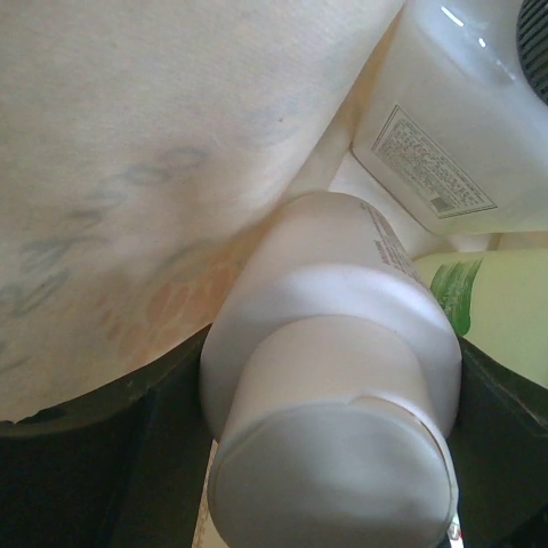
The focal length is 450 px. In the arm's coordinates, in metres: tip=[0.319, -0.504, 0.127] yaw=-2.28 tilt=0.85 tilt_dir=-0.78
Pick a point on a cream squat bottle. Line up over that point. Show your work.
Cream squat bottle: at (333, 377)
Spot straight below the gripper: (326, 335)
Gap right in the picture ≈ -0.003 m
Gap up in the picture ≈ 0.003 m
Picture right, in the arm's axes = (cos(yaw), sin(yaw)) = (cos(-2.28), sin(-2.28)) = (-0.651, -0.759)
Picture up, in the arm's axes = (-sin(yaw), cos(yaw)) = (0.759, -0.651)
Move = gap right × picture right + gap up × picture up = -0.003 × (-0.651, -0.759) + 0.003 × (0.759, -0.651) = (0.004, 0.000) m
New position = tip + move = (0.319, -0.504) + (0.004, 0.000) = (0.323, -0.504) m
Distance to move = √(0.004² + 0.000²) = 0.004 m
Lined up before the move (within 0.02 m)? 0.004 < 0.02, so yes
